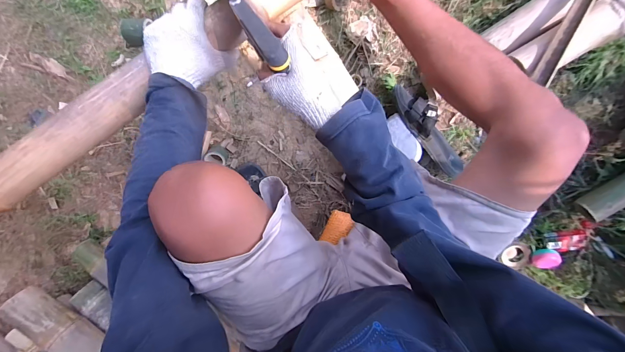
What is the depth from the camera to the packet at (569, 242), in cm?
74.6
